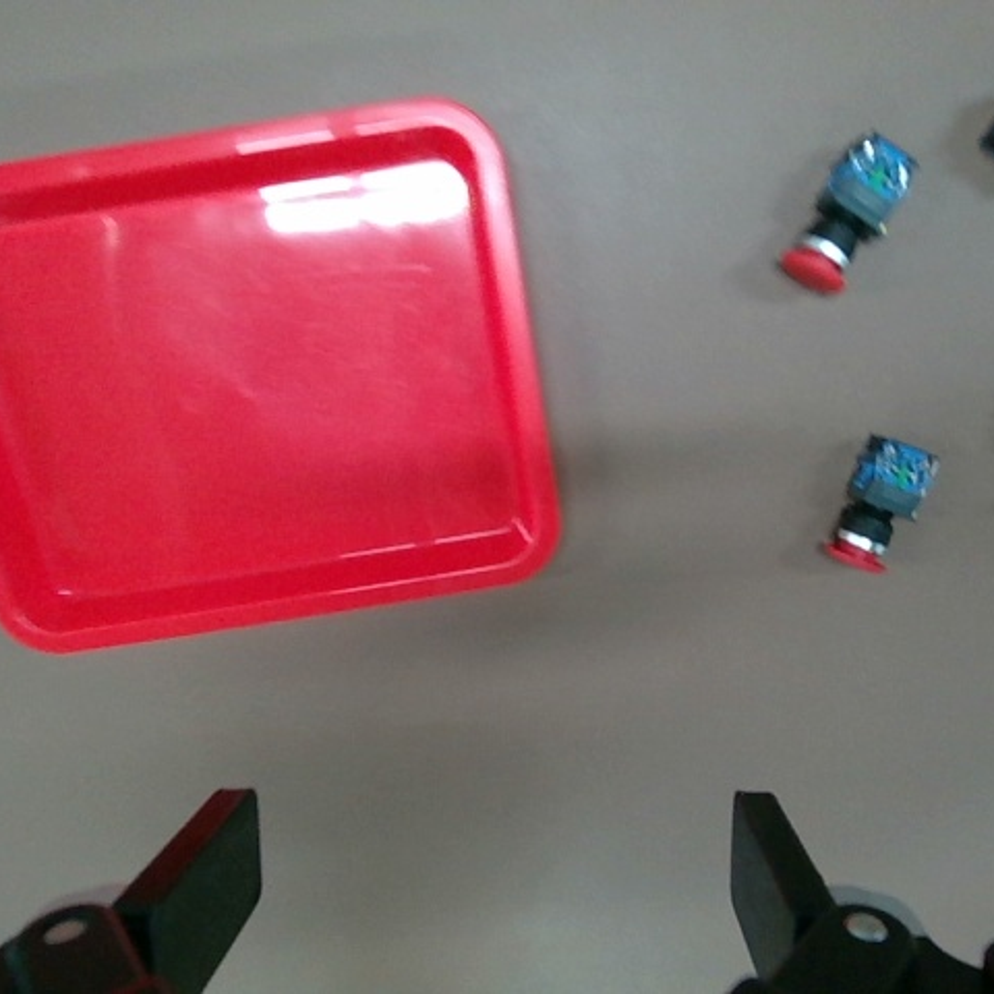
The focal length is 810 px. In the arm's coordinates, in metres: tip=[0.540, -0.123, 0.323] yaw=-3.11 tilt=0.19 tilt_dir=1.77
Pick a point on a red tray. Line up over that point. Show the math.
Red tray: pixel (520, 415)
Going straight down, the gripper lands at: (512, 464)
Offset right in the image ≈ 0.005 m
Offset up in the image ≈ 0.033 m
Image right, in the arm's axes = (cos(yaw), sin(yaw)) = (cos(-3.11), sin(-3.11)) = (-1.000, -0.032)
Image up, in the arm's axes = (-sin(yaw), cos(yaw)) = (0.032, -1.000)
Move = offset right * image right + offset up * image up = 0.005 * (-1.000, -0.032) + 0.033 * (0.032, -1.000) = (-0.004, -0.033) m
Goal = tip + move = (0.540, -0.123) + (-0.004, -0.033) = (0.536, -0.156) m
Distance to move = sqrt((-0.004)^2 + (-0.033)^2) = 0.033 m
Already lined up (within 0.02 m)? 0.033 >= 0.02, so no
